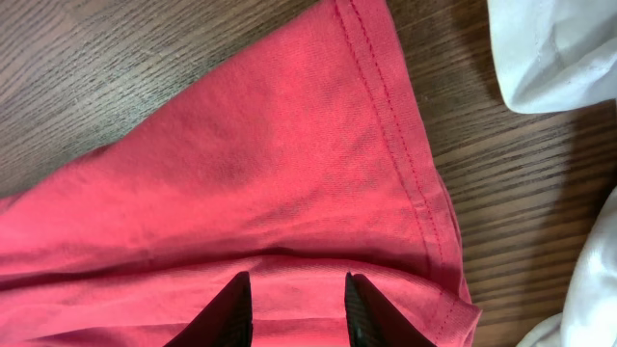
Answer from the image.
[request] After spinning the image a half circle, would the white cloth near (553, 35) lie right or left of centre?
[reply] left
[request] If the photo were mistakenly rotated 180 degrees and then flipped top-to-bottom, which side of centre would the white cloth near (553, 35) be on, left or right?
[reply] left
